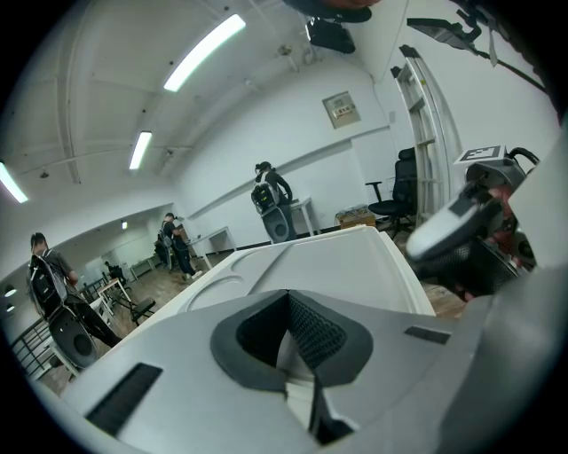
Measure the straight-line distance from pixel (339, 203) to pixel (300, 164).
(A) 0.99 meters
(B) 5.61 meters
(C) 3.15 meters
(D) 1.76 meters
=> A
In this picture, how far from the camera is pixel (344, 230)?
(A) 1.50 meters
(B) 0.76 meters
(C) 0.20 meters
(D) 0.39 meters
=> D
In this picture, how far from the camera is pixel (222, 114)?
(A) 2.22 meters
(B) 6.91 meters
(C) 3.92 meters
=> A
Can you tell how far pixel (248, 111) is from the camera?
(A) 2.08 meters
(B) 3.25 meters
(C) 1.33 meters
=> A
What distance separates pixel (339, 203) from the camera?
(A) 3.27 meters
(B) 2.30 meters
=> B
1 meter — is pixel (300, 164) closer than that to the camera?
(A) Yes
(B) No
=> B
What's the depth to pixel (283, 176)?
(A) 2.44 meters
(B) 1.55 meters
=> A
